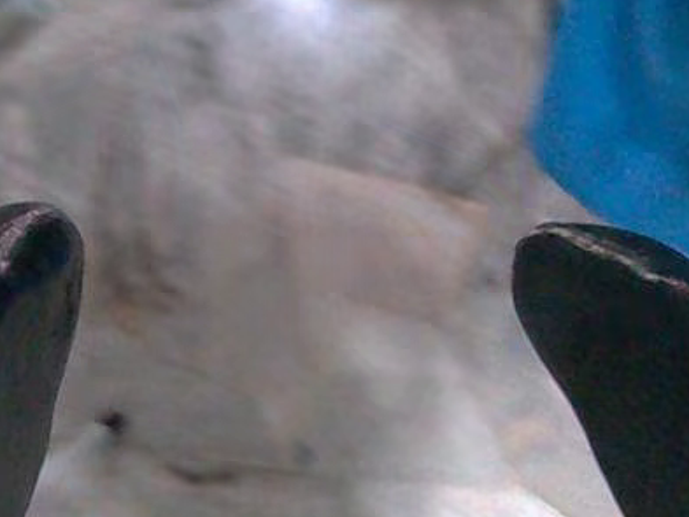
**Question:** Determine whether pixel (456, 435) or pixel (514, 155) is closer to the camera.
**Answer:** Going with pixel (456, 435).

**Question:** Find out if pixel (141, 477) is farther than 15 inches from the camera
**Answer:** yep

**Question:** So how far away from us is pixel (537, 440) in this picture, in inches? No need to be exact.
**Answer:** Roughly 32 inches from the viewpoint.

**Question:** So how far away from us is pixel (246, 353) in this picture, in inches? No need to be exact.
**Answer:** 36 inches or so.

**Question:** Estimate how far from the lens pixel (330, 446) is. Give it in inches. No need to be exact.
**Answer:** I'd say 33 inches.

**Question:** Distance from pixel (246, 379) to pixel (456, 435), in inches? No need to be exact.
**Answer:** Around 10 inches, point to point.

